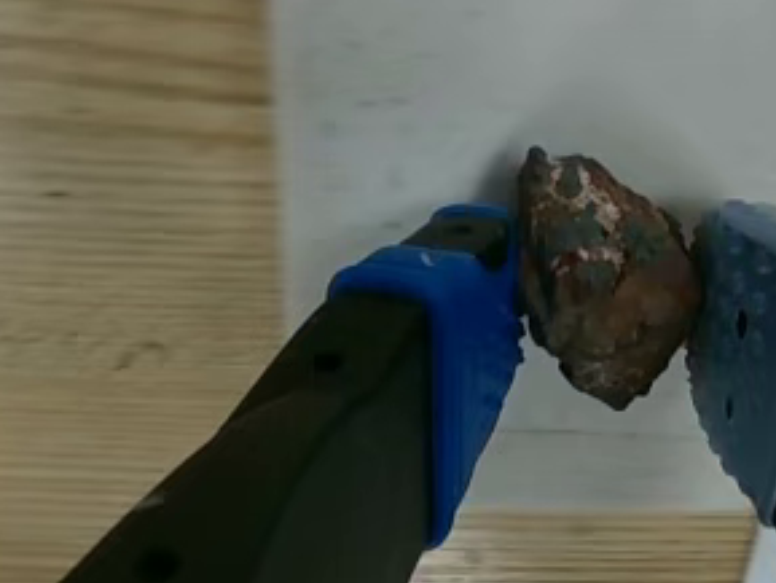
Edge to edge, the dark rock spans 2.6 cm.
The dark rock appears at a camera distance of 12.6 cm.
